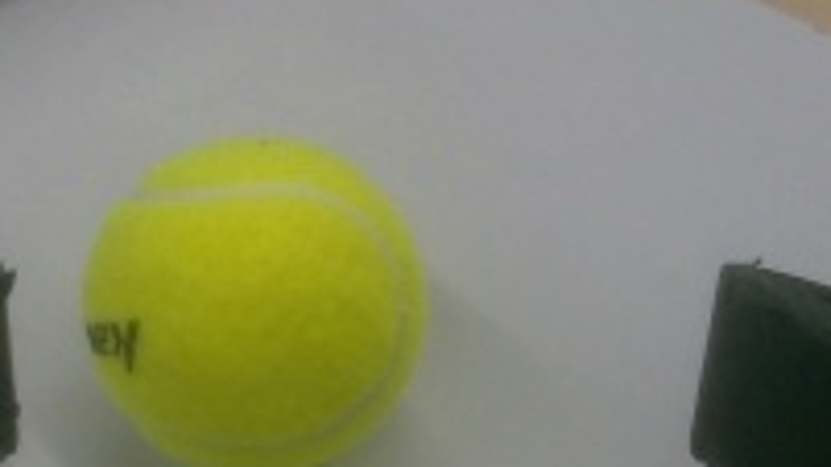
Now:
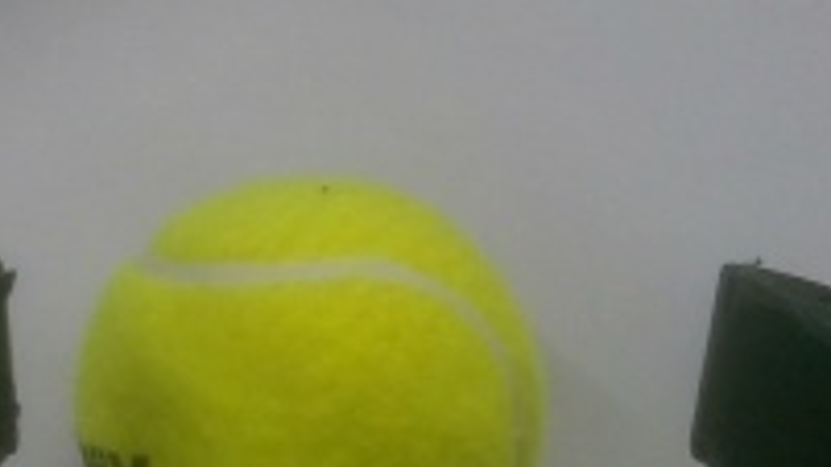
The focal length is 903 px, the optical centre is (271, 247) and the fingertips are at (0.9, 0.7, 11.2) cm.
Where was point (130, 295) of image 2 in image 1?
[124, 214]
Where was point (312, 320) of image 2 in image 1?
[250, 220]
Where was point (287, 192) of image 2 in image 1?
[237, 146]
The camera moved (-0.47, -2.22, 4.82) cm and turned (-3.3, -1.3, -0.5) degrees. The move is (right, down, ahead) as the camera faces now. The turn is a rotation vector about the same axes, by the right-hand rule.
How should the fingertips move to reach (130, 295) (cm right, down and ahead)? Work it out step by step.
Same point in image 1: (124, 214)
Lens distortion: small
Without the rotation = (124, 214) rotated by (3.3, 1.3, 0.5) degrees = (145, 161)
Parallax in y = 161 − 295 = -134 px
Pixels from centre = 161 − 247 = -86 px
Depth = (focal length × move down − pixels from centre × move ahead) ÷ parallax = (903 × (-2.22) − (-86) × 4.82) ÷ (-134) = (-2004.66 − (-414.52)) ÷ (-134) = -1590.14 ÷ (-134) = 11.9 cm
Right of the camera = (x − centre x) × depth ÷ focal length = (130 − 271) × 11.9 ÷ 903 = -1.9 cm
Down from the camera = (y − centre y) × depth ÷ focal length = (295 − 247) × 11.9 ÷ 903 = 0.6 cm
From the fingertips = (right, down, depth) − fingertips = (-1.9, 0.6, 11.9) − (0.9, 0.7, 11.2) = (-2.8, -0.1, 0.7) cm
Would closing now pinch that exact spot? maybe
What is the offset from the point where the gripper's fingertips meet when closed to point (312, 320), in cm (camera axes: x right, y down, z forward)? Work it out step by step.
Same point in image 1: (250, 220)
Lens distortion: small
Without the rotation = (250, 220) rotated by (3.3, 1.3, 0.5) degrees = (271, 168)
Parallax in y = 168 − 320 = -152 px
Pixels from centre = 168 − 247 = -79 px
Depth = (focal length × move down − pixels from centre × move ahead) ÷ parallax = (903 × (-2.22) − (-79) × 4.82) ÷ (-152) = (-2004.66 − (-380.78)) ÷ (-152) = -1623.88 ÷ (-152) = 10.7 cm
Right of the camera = (x − centre x) × depth ÷ focal length = (312 − 271) × 10.7 ÷ 903 = 0.5 cm
Down from the camera = (y − centre y) × depth ÷ focal length = (320 − 247) × 10.7 ÷ 903 = 0.9 cm
From the fingertips = (right, down, depth) − fingertips = (0.5, 0.9, 10.7) − (0.9, 0.7, 11.2) = (-0.4, 0.2, -0.5) cm
Would closing now pinch that exact spot? yes
